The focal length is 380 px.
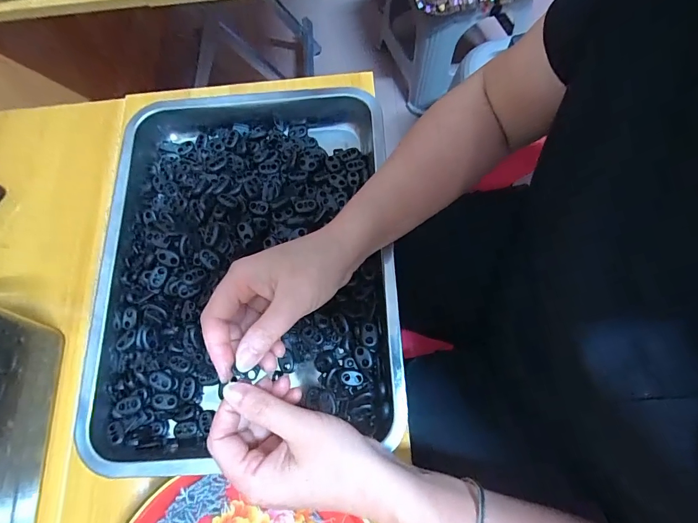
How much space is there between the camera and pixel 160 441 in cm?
32.7

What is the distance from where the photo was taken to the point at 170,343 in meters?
0.349

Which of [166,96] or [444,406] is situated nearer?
[444,406]

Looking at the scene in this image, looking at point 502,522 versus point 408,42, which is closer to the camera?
point 502,522

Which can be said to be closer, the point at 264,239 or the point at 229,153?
the point at 264,239

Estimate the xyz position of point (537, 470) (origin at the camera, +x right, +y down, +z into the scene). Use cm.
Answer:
(16.6, 18.5, 33.6)

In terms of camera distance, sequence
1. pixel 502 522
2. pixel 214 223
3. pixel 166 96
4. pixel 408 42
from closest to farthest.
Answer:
pixel 502 522
pixel 214 223
pixel 166 96
pixel 408 42

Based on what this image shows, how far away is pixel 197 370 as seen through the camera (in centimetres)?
35.2

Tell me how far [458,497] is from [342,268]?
0.537 ft

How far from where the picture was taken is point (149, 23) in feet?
3.302

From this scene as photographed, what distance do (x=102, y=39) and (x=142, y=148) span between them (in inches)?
34.41

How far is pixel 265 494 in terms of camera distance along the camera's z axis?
0.216 metres

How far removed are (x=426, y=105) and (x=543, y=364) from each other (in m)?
0.948

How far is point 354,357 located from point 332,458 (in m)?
0.115

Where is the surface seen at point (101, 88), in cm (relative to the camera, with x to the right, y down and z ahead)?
(-79.5, -55.7, 122.0)

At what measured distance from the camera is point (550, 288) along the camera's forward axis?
15.07 inches

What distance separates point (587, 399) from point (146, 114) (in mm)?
529

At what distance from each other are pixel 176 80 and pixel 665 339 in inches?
58.48

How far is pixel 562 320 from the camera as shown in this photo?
37.8 cm

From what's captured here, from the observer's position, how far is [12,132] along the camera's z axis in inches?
18.97

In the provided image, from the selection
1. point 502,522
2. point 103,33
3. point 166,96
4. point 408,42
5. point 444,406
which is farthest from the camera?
point 408,42

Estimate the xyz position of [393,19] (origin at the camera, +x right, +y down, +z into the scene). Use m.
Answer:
(0.158, -0.860, 1.347)

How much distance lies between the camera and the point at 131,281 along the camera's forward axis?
14.14 inches
